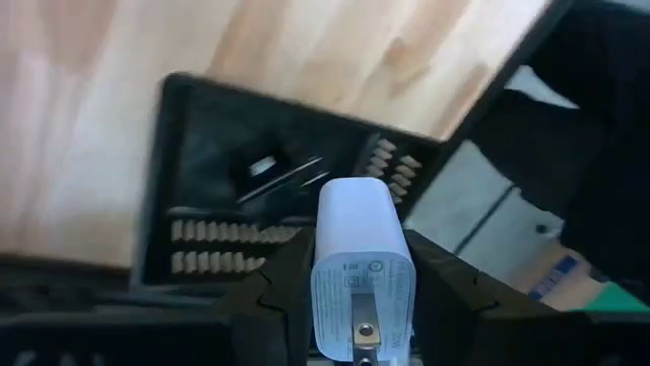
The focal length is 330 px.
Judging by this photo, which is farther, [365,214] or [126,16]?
[126,16]

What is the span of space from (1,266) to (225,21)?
0.580 feet

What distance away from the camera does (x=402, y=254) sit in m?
0.080

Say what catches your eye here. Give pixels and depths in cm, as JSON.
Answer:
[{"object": "white charger block", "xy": [358, 258], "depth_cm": 8.0}]

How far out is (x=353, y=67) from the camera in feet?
0.685

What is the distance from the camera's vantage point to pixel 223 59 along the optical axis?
0.566 feet

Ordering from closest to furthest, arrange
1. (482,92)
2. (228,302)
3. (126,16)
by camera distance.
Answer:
1. (228,302)
2. (126,16)
3. (482,92)

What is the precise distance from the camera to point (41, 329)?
3.4 cm

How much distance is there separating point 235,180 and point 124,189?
6.1 centimetres

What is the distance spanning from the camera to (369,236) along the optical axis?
0.085m

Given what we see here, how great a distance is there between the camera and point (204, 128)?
0.179m

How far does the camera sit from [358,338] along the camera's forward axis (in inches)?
2.99

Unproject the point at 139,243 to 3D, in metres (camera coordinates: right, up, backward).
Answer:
(-0.090, -0.027, -0.155)

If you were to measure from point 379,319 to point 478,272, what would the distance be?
1.12 inches

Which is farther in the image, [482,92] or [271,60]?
[482,92]

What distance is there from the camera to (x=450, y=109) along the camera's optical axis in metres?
0.266

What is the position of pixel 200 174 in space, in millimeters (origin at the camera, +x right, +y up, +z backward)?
(-74, 7, -192)

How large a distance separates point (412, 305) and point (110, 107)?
165 mm
